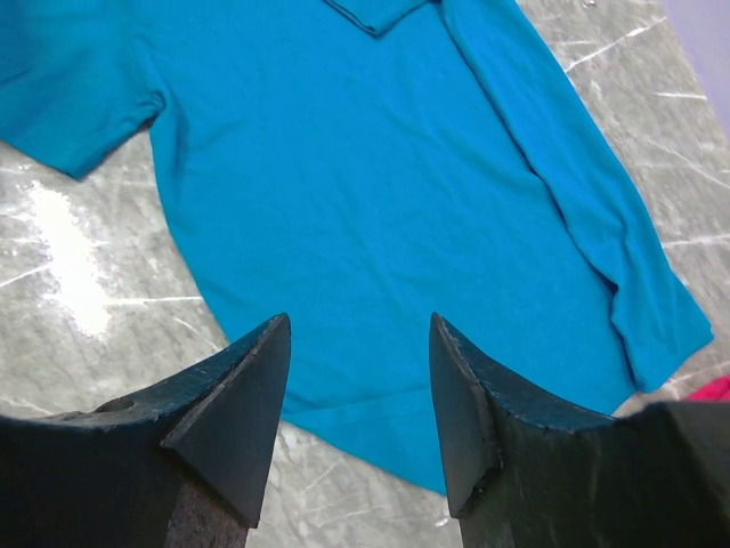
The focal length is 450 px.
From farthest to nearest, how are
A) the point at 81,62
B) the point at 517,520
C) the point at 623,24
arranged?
the point at 623,24, the point at 81,62, the point at 517,520

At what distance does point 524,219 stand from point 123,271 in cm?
29.6

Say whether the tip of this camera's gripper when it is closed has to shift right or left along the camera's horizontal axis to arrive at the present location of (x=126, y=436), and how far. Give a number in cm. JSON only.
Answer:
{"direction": "left", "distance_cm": 2.4}

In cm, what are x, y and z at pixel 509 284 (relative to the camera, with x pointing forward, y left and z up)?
(35.1, -10.6, -1.0)

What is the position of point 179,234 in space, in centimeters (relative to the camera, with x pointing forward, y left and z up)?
(29.6, 12.9, 2.5)

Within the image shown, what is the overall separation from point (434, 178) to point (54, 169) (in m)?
0.26

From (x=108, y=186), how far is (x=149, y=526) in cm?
28.5

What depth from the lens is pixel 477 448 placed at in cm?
7.8

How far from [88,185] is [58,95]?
6.4 centimetres

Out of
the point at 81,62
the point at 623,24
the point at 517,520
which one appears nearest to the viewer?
the point at 517,520

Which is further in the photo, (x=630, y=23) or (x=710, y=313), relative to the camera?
(x=630, y=23)

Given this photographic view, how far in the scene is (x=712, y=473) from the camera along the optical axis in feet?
0.10

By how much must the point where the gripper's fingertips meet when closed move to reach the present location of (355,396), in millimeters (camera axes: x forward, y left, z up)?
(157, 7, -67)

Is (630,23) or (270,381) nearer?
(270,381)

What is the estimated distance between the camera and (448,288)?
33.7 centimetres

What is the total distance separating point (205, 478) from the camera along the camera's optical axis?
76 mm

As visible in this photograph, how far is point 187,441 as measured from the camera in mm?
69

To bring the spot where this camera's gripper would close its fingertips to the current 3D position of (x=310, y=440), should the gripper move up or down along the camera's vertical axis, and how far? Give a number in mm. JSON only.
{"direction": "down", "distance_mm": 93}

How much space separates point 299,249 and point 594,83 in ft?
1.05

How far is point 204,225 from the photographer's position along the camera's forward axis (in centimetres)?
30.1

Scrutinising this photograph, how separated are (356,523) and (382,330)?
12.8 cm

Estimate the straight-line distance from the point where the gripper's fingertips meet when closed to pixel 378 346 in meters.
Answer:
0.17

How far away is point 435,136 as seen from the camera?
358mm

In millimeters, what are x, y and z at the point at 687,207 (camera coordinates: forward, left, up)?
(415, -293, 60)

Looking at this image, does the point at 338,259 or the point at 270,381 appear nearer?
the point at 270,381

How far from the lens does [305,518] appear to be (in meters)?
0.29

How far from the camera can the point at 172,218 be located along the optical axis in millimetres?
296
